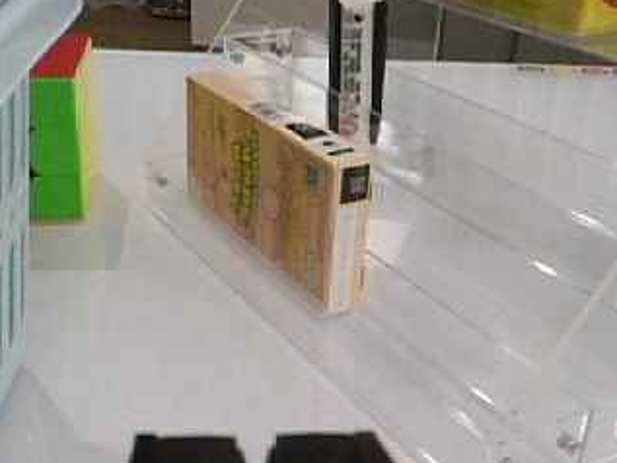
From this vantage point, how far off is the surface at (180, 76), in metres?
0.813 metres
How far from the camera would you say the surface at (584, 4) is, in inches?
16.6 inches
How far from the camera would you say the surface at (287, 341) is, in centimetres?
46.1 centimetres
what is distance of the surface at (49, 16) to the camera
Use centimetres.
31.2 centimetres
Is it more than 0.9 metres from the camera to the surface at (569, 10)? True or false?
false
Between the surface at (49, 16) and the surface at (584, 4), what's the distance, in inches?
9.1 inches
